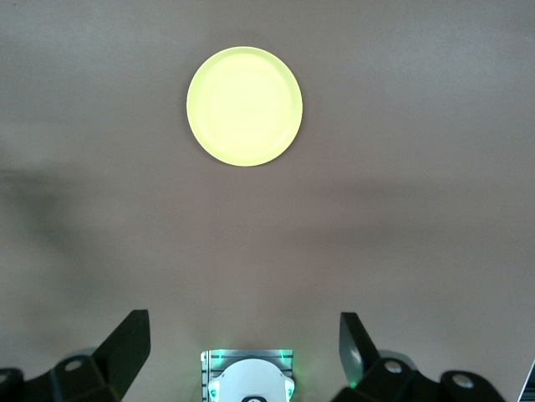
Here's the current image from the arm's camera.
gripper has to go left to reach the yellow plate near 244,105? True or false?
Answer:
True
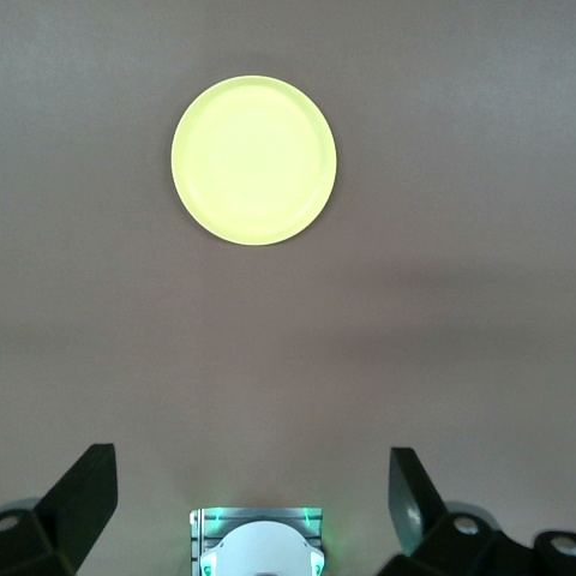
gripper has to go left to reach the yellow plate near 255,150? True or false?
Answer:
True
